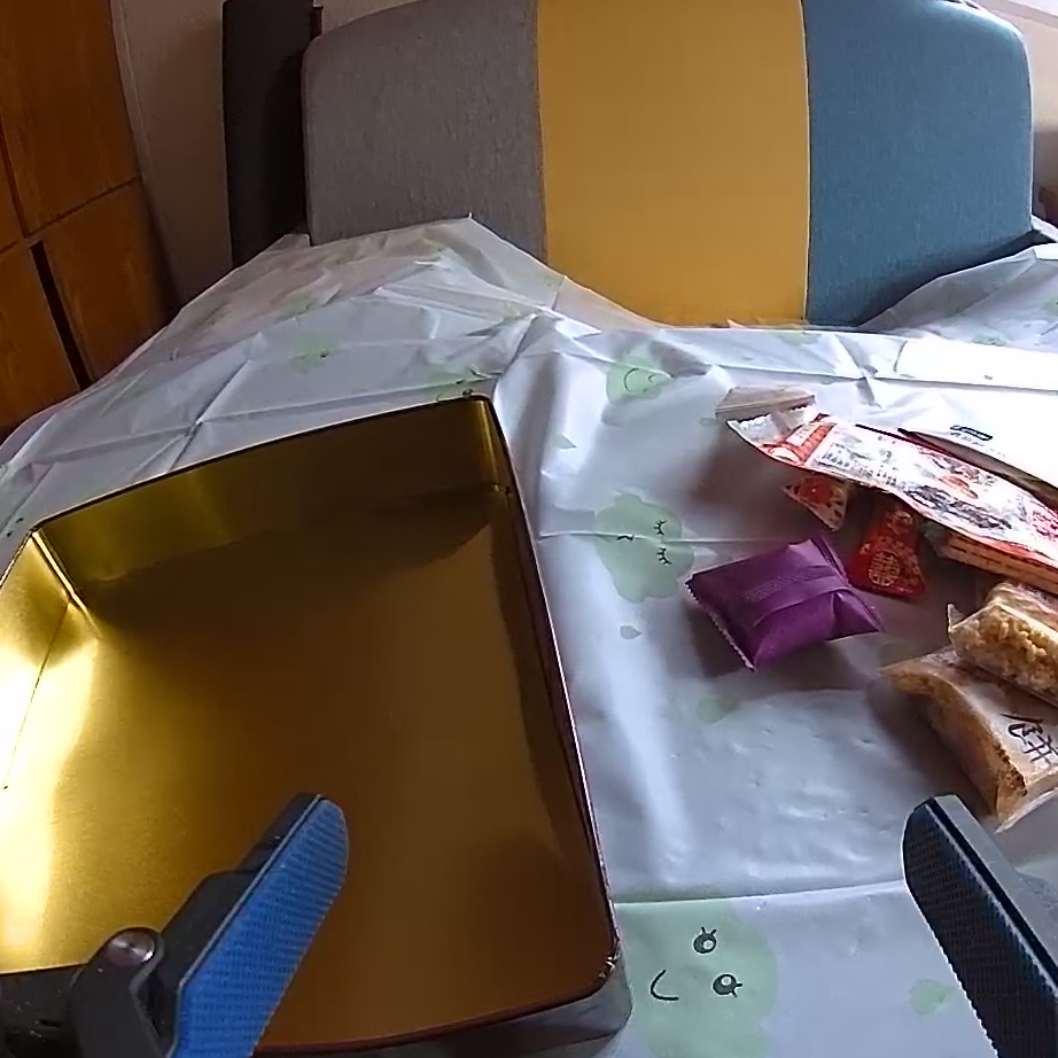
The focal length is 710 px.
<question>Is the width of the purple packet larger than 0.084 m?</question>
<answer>no</answer>
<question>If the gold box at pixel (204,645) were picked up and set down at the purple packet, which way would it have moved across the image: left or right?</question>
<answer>right</answer>
